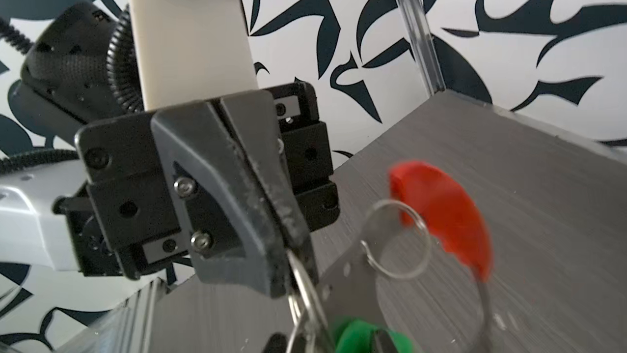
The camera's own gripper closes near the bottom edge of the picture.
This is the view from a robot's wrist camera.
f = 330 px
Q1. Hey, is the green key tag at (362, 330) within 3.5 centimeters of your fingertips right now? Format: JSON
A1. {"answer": true}

